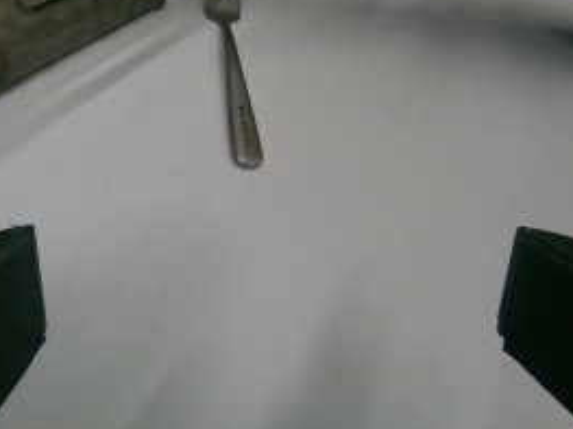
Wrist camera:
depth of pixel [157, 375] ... 13.5 centimetres
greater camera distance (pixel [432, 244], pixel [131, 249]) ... Pixel [432, 244]
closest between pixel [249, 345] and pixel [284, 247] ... Pixel [249, 345]
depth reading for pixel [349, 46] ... 29.9 centimetres
